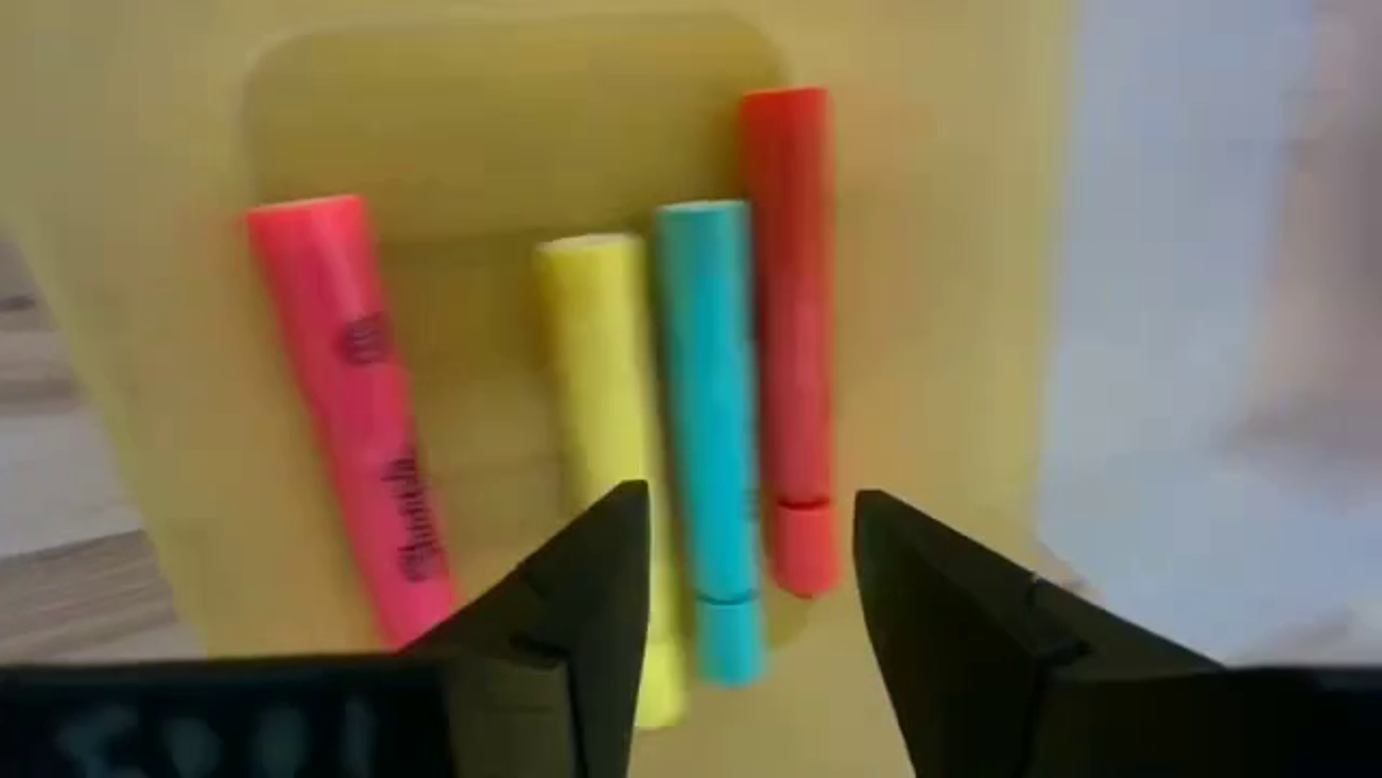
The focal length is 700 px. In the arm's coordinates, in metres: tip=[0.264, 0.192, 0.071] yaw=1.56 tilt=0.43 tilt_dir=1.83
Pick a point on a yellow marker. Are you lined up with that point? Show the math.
Yellow marker: pixel (592, 266)
Going straight down, the gripper lands at: (658, 438)
Error right in the image ≈ -0.014 m
Error up in the image ≈ 0.037 m
Image right, in the arm's axes = (cos(yaw), sin(yaw)) = (cos(1.56), sin(1.56)) = (0.011, 1.000)
Image up, in the arm's axes = (-sin(yaw), cos(yaw)) = (-1.000, 0.011)
Move = error right × image right + error up × image up = -0.014 × (0.011, 1.000) + 0.037 × (-1.000, 0.011) = (-0.037, -0.014) m
New position = tip + move = (0.264, 0.192) + (-0.037, -0.014) = (0.227, 0.178) m
Length of the move = √((-0.037)² + (-0.014)²) = 0.040 m
Lined up (within 0.02 m)? 0.040 ≥ 0.02, so no
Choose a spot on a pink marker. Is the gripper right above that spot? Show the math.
Pink marker: pixel (309, 236)
Going straight down, the gripper lands at: (658, 438)
Error right in the image ≈ -0.060 m
Error up in the image ≈ 0.043 m
Image right, in the arm's axes = (cos(yaw), sin(yaw)) = (cos(1.56), sin(1.56)) = (0.011, 1.000)
Image up, in the arm's axes = (-sin(yaw), cos(yaw)) = (-1.000, 0.011)
Move = error right × image right + error up × image up = -0.060 × (0.011, 1.000) + 0.043 × (-1.000, 0.011) = (-0.044, -0.060) m
New position = tip + move = (0.264, 0.192) + (-0.044, -0.060) = (0.220, 0.132) m
Length of the move = √((-0.044)² + (-0.060)²) = 0.074 m
Lined up (within 0.02 m)? 0.074 ≥ 0.02, so no
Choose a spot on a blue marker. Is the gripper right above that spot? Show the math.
Blue marker: pixel (702, 227)
Going straight down, the gripper lands at: (658, 438)
Error right in the image ≈ 0.008 m
Error up in the image ≈ 0.044 m
Image right, in the arm's axes = (cos(yaw), sin(yaw)) = (cos(1.56), sin(1.56)) = (0.011, 1.000)
Image up, in the arm's axes = (-sin(yaw), cos(yaw)) = (-1.000, 0.011)
Move = error right × image right + error up × image up = 0.008 × (0.011, 1.000) + 0.044 × (-1.000, 0.011) = (-0.044, 0.008) m
New position = tip + move = (0.264, 0.192) + (-0.044, 0.008) = (0.220, 0.200) m
Length of the move = √((-0.044)² + 0.008²) = 0.045 m
Lined up (within 0.02 m)? 0.045 ≥ 0.02, so no
